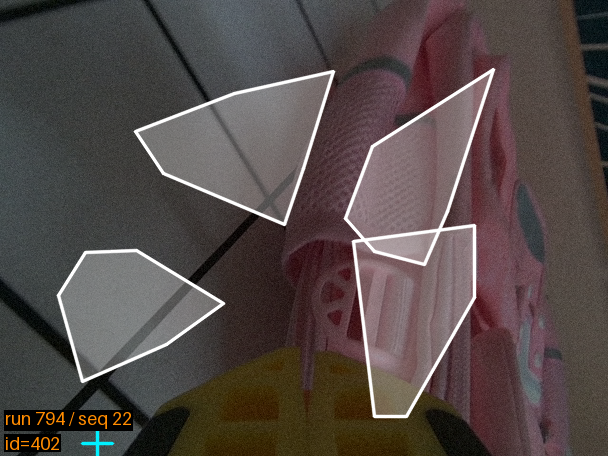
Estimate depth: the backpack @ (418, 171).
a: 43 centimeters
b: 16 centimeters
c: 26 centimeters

b

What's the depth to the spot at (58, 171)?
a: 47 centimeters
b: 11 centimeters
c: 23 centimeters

b

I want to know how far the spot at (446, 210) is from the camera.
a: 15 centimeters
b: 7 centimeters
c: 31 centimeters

a

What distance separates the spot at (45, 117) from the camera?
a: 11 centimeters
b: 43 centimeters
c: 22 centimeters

a

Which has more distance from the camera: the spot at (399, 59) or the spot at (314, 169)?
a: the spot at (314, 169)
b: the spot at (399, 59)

b

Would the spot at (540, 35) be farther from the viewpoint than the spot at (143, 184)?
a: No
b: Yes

b

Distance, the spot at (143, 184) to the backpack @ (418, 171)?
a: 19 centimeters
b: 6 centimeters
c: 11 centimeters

c

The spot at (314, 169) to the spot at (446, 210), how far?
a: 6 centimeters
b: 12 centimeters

a

